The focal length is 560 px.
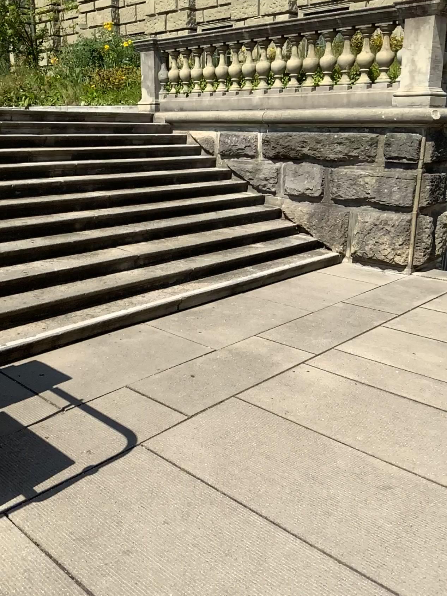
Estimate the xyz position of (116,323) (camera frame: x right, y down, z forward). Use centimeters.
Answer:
(-89, 22, 470)

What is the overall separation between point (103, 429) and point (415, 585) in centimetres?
170

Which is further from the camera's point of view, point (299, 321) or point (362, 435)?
point (299, 321)

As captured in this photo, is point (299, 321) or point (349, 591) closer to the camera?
point (349, 591)

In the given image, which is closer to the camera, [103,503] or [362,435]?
[103,503]

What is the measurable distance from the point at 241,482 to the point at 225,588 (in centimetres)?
63

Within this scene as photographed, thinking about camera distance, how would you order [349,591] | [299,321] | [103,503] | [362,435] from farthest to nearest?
[299,321] > [362,435] > [103,503] > [349,591]

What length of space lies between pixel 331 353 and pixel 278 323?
2.36 feet

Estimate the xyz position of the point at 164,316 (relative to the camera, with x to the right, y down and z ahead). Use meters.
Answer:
(-0.52, 0.16, 4.90)

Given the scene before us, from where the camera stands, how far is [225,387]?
3.57 meters

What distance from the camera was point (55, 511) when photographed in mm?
2382

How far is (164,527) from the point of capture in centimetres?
230

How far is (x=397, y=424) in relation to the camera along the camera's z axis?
10.3 feet

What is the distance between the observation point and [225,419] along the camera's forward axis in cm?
318

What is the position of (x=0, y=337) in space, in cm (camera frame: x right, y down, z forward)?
(-167, 30, 418)

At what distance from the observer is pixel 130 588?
2.00 m

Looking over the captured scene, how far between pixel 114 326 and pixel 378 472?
8.63ft

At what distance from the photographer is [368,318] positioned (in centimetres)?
481

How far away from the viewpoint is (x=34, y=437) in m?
2.95

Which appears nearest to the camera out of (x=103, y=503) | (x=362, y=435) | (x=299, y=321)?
(x=103, y=503)

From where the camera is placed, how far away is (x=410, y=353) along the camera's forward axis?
4.12 metres

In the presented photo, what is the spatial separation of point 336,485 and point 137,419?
1160 millimetres

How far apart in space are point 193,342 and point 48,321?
46.8 inches
